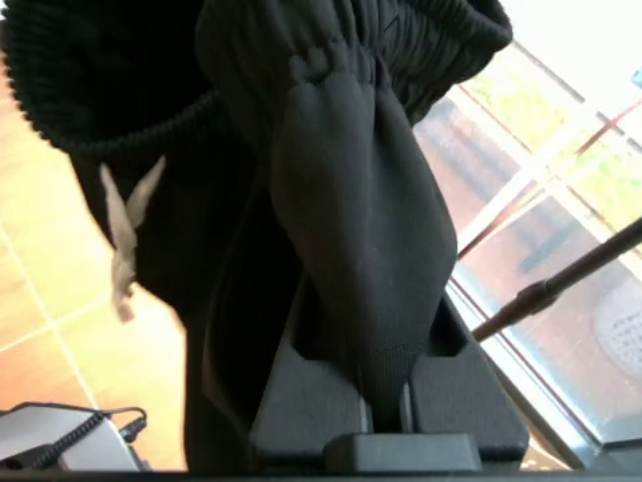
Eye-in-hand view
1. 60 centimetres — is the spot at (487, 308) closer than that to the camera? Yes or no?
no
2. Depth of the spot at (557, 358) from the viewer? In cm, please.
119.0 centimetres
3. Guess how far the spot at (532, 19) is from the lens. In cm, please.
81.8 centimetres
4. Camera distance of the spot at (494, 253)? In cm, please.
119.4 centimetres
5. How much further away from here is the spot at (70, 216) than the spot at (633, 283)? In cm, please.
36.4 centimetres
